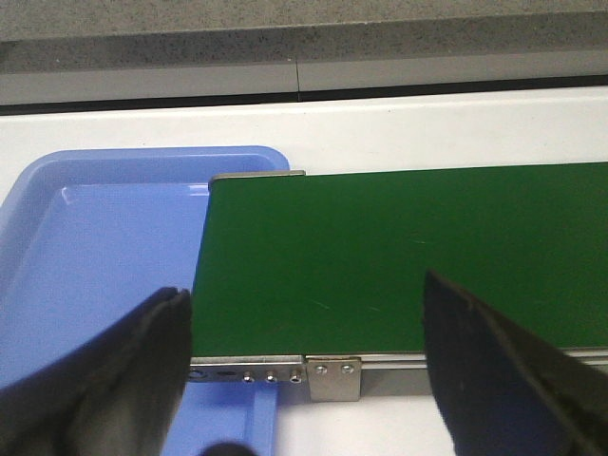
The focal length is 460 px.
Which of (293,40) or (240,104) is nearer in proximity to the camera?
(293,40)

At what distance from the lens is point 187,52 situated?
49.9cm

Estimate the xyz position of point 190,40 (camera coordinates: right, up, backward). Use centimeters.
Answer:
(-11.9, 17.3, -48.7)

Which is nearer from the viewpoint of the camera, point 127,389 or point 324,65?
point 127,389

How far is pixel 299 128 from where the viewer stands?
514 millimetres

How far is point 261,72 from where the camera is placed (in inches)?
20.50

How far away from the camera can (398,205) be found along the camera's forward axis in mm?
348

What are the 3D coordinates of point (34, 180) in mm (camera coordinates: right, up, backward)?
(-258, 25, -448)

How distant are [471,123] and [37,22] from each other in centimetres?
48.2

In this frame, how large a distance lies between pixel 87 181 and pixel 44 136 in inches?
4.38

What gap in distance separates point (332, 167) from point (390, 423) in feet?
0.806

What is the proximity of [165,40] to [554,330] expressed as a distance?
0.436 meters

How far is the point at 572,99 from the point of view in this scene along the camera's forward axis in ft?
1.671

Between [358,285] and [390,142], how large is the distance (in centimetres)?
22.6

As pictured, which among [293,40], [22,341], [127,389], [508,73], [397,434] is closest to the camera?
[127,389]

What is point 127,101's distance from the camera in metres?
0.557

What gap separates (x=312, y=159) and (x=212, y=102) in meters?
0.158

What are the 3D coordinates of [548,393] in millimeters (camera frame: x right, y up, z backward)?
(36, -28, -70)

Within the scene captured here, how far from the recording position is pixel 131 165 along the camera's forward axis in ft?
1.507

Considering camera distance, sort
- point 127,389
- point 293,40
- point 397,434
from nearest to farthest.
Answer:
point 127,389 → point 397,434 → point 293,40

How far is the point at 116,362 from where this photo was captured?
0.253ft

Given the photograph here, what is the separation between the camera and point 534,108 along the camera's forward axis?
0.505 m

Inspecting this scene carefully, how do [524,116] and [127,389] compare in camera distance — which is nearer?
[127,389]
